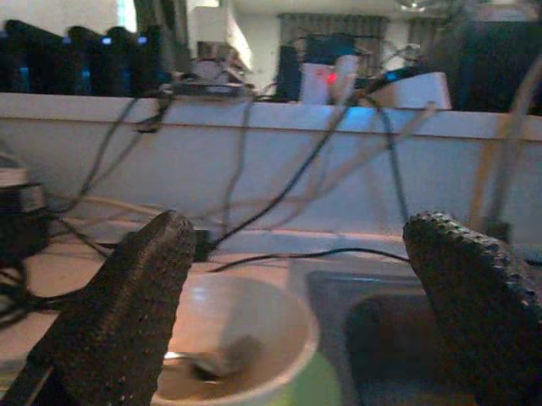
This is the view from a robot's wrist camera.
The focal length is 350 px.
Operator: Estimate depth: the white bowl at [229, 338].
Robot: 12 in
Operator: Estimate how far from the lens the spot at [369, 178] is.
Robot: 20 in
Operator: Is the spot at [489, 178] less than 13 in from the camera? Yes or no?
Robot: No
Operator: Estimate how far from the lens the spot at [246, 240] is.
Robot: 21 in
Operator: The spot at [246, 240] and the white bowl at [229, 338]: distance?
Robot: 9 in
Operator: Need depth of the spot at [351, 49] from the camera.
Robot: 20 in
